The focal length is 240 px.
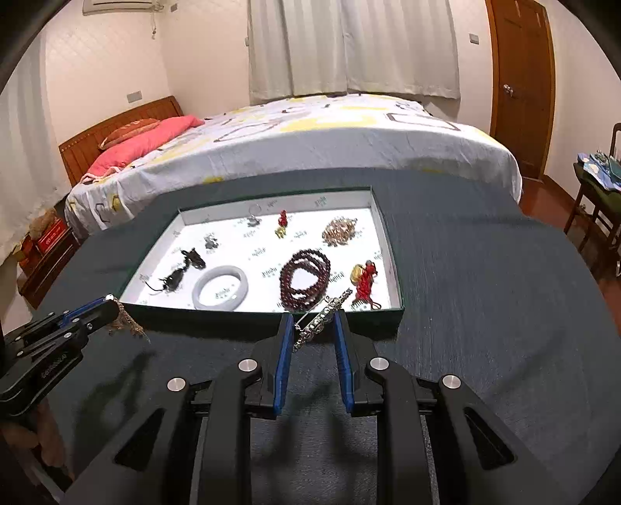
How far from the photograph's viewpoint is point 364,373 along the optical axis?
2.95 inches

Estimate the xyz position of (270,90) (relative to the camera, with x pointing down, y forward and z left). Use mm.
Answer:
(-1364, 1534, 351)

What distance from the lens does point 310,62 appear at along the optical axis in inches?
51.94

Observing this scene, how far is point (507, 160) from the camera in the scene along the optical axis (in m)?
0.414

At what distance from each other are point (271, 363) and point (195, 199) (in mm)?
539

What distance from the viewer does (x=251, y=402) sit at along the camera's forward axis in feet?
0.205

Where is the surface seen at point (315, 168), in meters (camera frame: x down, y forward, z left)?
(-0.214, 0.527, -0.003)

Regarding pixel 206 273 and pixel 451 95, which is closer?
pixel 206 273

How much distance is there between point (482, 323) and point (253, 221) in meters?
0.322

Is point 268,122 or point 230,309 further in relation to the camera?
point 268,122

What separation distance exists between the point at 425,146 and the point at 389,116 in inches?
9.75

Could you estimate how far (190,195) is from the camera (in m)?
0.544

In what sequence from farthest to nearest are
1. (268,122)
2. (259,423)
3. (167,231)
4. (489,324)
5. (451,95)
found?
1. (451,95)
2. (268,122)
3. (167,231)
4. (489,324)
5. (259,423)

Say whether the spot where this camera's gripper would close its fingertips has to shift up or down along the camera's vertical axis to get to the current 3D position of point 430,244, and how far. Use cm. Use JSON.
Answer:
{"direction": "up", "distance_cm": 5.6}

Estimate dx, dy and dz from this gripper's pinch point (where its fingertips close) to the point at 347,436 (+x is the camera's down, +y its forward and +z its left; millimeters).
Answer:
(90, 8, -23)

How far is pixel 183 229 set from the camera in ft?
1.229

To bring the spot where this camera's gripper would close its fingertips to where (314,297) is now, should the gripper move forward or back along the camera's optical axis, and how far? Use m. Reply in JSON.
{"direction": "forward", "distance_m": 0.099}

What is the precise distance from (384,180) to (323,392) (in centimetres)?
40.5

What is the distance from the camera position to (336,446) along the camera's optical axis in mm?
132

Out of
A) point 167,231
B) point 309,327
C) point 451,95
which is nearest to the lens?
point 309,327

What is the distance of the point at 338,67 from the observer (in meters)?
1.319

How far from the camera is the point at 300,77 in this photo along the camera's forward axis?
1.416 m

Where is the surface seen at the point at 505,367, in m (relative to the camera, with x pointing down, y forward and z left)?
(0.094, 0.143, -0.169)

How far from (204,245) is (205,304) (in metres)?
0.121

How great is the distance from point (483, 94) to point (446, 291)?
215.1 cm

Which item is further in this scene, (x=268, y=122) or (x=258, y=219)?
(x=268, y=122)

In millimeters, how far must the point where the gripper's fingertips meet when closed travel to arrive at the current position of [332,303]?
16
